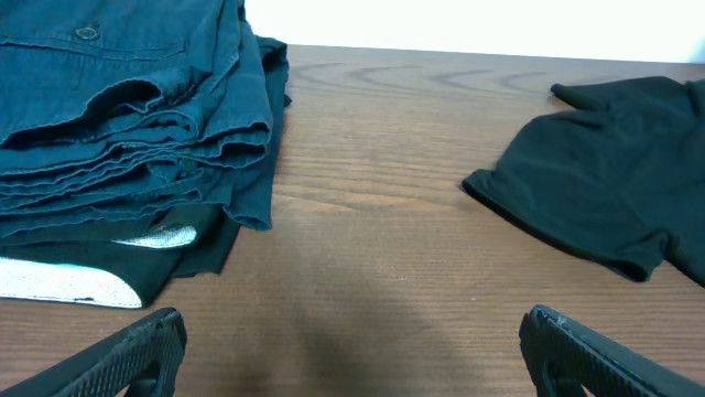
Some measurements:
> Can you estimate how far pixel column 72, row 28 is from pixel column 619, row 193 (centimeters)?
46.7 centimeters
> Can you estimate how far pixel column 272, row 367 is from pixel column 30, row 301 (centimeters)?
15.3 centimeters
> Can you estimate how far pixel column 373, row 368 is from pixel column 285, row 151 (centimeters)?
21.3 centimeters
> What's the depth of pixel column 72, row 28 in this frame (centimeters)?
25.5 centimeters
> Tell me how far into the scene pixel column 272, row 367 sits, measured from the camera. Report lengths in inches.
7.7 inches
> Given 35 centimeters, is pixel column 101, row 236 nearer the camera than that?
yes
